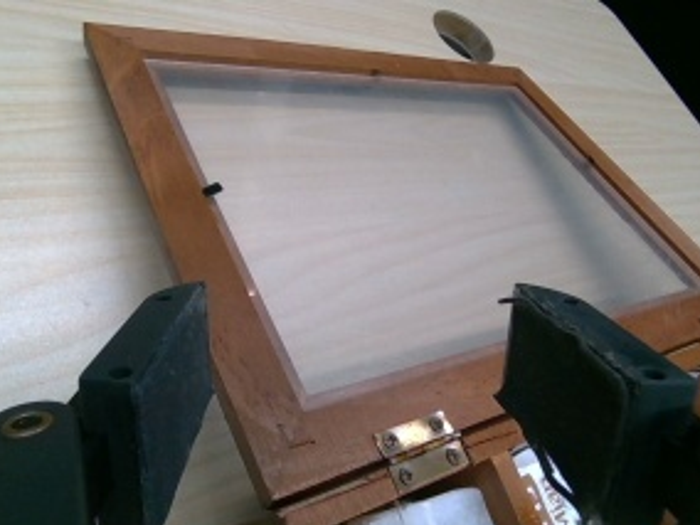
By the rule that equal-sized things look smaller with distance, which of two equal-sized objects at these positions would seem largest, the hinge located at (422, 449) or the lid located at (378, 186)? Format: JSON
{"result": "the hinge"}
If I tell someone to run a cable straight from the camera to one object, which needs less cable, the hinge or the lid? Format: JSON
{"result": "the hinge"}
